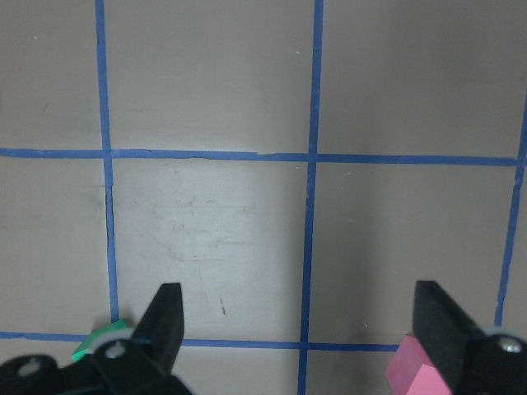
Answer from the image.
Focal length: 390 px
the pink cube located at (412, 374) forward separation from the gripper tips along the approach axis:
0.238 m
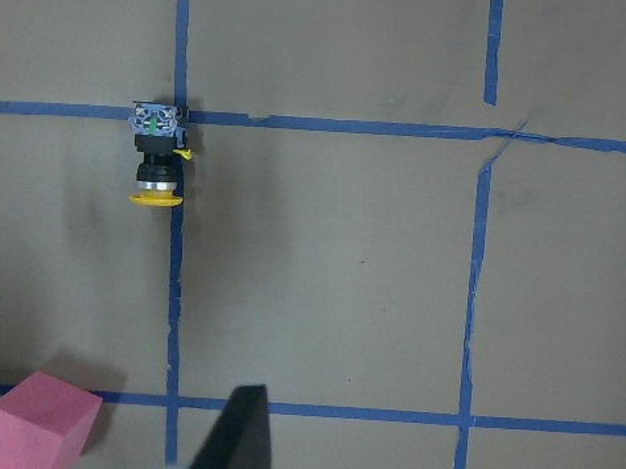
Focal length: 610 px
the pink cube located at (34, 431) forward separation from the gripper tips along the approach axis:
0.272 m
